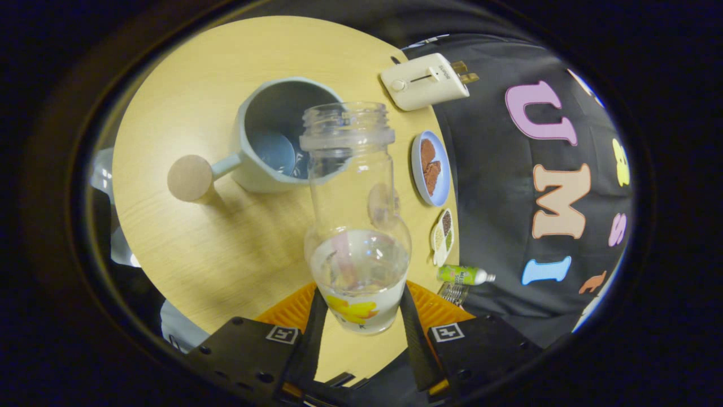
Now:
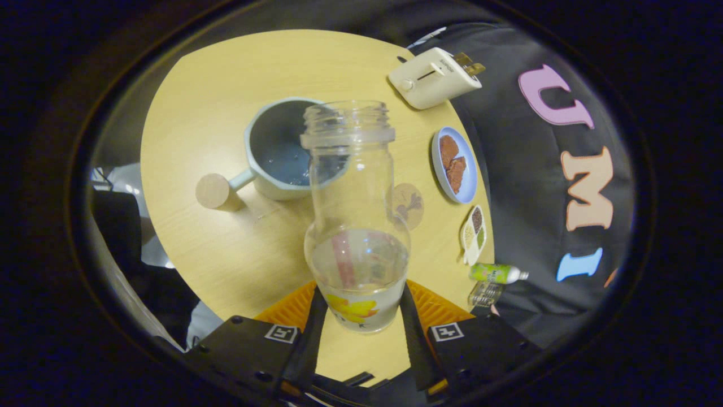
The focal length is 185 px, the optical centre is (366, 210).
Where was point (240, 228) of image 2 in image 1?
[212, 223]
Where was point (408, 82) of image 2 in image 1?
[401, 83]
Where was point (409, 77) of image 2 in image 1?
[402, 78]
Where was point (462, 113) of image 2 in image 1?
[440, 118]
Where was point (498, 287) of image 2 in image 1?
[464, 288]
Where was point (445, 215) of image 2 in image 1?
[419, 216]
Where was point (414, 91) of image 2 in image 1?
[404, 92]
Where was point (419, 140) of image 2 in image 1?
[401, 141]
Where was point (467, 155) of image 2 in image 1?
[442, 160]
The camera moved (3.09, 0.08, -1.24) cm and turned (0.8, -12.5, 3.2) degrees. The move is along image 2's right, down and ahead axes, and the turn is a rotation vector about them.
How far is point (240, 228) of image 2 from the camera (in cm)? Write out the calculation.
Match in image 1: (212, 223)
Lens distortion: too large to triangulate
Depth by eye ≈ 20.7 cm
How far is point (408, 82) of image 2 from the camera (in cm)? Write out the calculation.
Match in image 1: (401, 83)
Lens distortion: too large to triangulate
Depth by eye ≈ 29.4 cm
